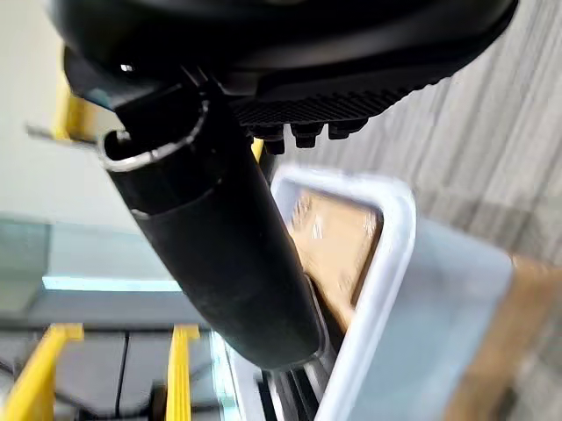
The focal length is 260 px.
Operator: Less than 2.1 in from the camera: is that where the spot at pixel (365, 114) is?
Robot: nope
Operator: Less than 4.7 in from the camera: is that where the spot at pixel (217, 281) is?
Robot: yep
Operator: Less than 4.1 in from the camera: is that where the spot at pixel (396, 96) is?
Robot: yep
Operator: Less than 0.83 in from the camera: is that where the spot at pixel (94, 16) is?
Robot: nope
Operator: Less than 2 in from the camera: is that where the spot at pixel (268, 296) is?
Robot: nope
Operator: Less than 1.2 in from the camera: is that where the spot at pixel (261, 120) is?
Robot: nope
